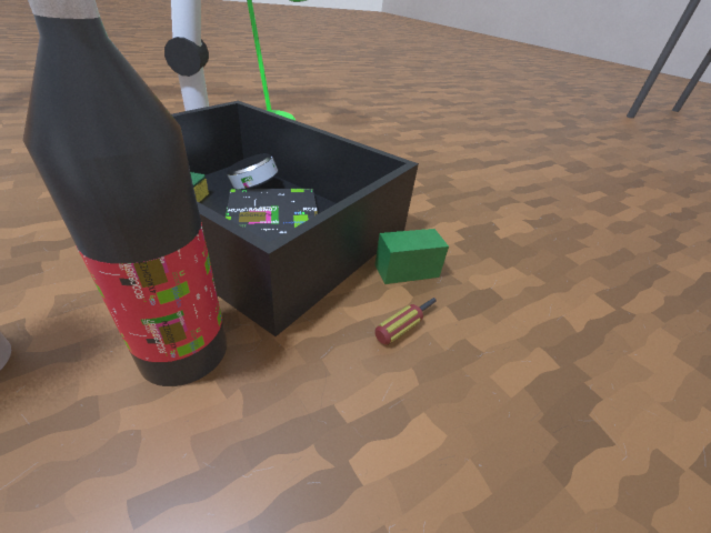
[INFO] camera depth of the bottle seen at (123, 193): 8.6 in
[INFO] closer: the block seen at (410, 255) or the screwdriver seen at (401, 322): The screwdriver
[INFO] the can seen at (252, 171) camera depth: 23.6 in
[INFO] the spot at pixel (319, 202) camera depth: 25.4 in
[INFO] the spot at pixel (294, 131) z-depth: 24.5 in
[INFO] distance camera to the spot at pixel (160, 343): 12.0 in
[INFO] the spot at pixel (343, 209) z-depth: 15.9 in
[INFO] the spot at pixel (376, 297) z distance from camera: 18.5 in
